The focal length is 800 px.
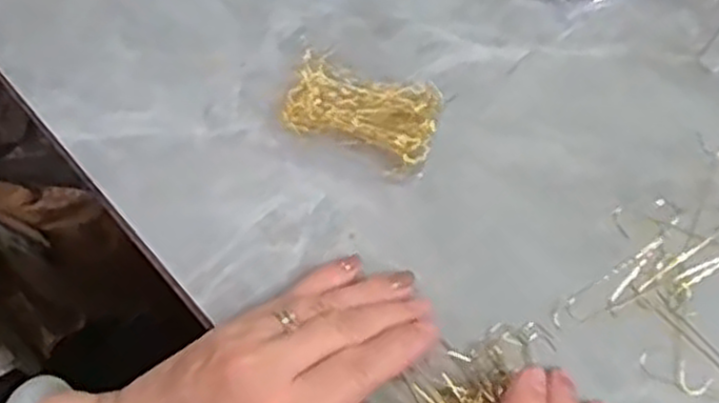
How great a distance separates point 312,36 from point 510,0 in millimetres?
105

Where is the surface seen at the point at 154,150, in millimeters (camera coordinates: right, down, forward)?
(-100, -25, 388)

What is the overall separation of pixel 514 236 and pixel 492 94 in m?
0.074

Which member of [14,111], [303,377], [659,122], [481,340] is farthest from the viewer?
[14,111]

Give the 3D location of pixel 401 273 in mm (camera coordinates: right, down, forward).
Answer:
(19, 32, 361)

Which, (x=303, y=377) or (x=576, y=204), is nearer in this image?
(x=303, y=377)

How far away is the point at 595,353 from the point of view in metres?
0.352

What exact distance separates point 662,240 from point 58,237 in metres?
0.564

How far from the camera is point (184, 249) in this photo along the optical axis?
0.372 meters

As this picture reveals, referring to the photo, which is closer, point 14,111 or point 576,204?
point 576,204

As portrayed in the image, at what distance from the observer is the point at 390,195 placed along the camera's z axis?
37.7cm

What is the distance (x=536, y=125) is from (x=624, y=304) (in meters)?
0.096

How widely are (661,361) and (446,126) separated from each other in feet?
0.479

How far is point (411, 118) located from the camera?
15.02 inches

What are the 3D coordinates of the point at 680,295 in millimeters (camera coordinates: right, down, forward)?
(147, 43, 362)

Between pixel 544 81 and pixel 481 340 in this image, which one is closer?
pixel 481 340

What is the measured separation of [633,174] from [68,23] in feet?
0.964

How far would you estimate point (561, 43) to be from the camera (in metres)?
0.406

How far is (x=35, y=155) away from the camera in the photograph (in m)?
0.735

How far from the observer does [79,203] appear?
27.89 inches

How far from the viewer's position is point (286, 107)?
389mm

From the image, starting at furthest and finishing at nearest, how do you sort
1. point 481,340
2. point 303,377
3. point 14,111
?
point 14,111
point 481,340
point 303,377

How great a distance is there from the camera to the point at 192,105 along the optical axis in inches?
15.52
